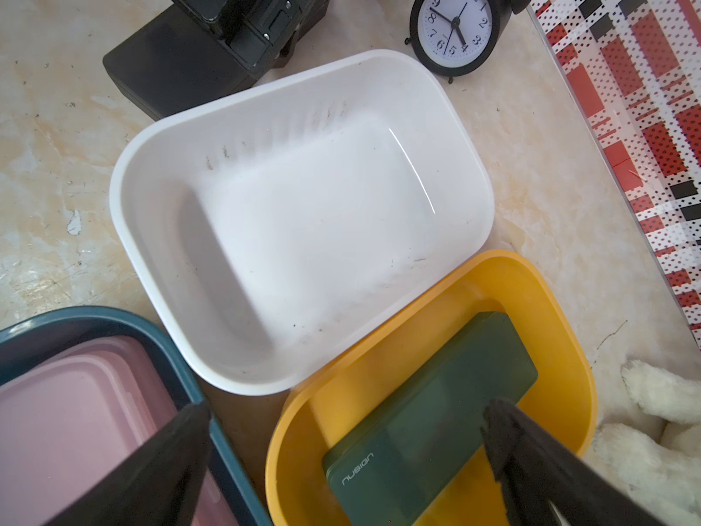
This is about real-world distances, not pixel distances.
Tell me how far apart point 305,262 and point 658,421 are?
451mm

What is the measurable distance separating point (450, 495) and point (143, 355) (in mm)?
256

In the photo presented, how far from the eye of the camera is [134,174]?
0.536 ft

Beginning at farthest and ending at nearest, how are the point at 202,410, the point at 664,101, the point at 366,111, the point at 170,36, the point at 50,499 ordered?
the point at 664,101
the point at 366,111
the point at 170,36
the point at 50,499
the point at 202,410

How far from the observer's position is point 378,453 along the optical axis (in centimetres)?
21.6

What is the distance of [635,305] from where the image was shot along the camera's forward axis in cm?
37.8

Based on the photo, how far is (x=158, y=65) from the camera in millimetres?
208

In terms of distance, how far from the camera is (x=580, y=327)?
34.2 centimetres

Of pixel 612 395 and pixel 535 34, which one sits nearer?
pixel 612 395

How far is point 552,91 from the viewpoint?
1.261 ft

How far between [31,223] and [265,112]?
0.560 feet

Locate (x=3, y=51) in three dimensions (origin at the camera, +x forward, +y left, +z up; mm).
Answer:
(199, 244, 138)

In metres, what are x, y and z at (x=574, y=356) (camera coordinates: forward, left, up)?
(0.247, -0.184, -0.071)

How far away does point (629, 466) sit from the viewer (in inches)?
11.84

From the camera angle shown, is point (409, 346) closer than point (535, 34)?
Yes

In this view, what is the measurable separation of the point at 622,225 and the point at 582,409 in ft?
0.896

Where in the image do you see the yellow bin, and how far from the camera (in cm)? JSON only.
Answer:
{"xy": [375, 364], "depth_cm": 25.2}

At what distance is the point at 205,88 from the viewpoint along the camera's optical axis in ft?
0.708

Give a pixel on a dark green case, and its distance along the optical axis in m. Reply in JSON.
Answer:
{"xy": [430, 419], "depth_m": 0.235}
